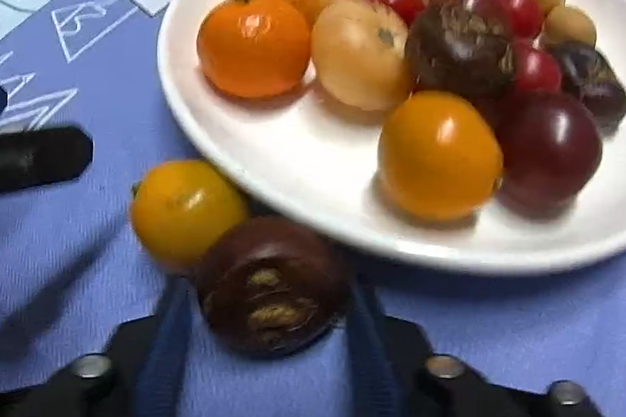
In image coordinates where y increases downward, which object has the bigger y value: the small orange fruit near (x=251, y=44) or the dark brown fruit near (x=270, y=285)? Answer in JSON.
Answer:
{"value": "the dark brown fruit"}
By the rule that equal-sized things look smaller with distance, which of two equal-sized objects at these positions would seem largest, the small orange fruit near (x=251, y=44) or the dark brown fruit near (x=270, y=285)? Answer in JSON.
Answer:
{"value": "the dark brown fruit"}
